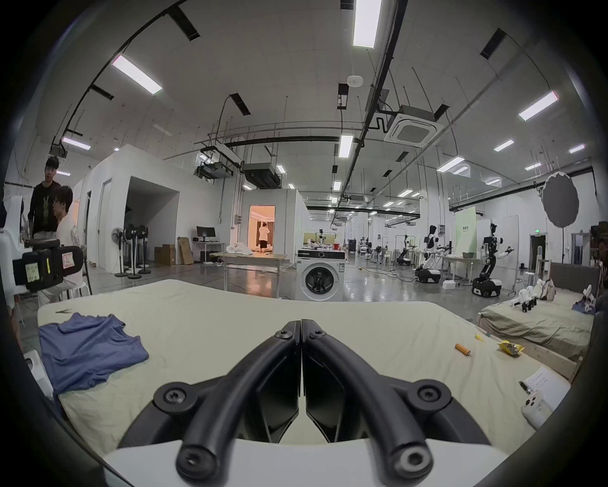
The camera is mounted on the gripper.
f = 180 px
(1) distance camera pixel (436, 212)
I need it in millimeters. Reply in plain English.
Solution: In this image, the depth of pixel (436, 212) is roughly 5806 millimeters.
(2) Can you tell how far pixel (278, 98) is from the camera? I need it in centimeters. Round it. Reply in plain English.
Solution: From the viewpoint of this photo, pixel (278, 98) is 437 centimeters away.
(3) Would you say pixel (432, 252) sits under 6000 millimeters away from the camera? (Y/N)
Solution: Y
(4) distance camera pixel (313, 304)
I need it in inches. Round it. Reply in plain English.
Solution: Along the camera's viewing axis, pixel (313, 304) is 40 inches out.
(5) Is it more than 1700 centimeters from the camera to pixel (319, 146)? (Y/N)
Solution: N
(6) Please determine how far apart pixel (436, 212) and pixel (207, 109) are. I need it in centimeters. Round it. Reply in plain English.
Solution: Pixel (436, 212) and pixel (207, 109) sit about 935 centimeters from each other.
